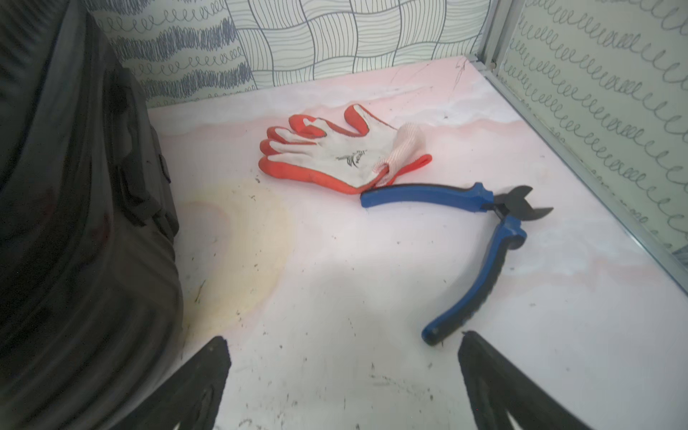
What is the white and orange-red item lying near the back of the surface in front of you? A work glove
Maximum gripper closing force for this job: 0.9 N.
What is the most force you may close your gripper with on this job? 0.9 N
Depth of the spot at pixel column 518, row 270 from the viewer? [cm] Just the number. 18.1
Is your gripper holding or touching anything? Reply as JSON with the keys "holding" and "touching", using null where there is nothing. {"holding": null, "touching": null}
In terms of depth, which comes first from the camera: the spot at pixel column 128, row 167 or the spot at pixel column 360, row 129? spot at pixel column 128, row 167
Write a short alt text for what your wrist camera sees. Work glove, cutting pliers and black case on a pale surface
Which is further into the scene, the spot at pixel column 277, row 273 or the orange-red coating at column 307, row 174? orange-red coating at column 307, row 174
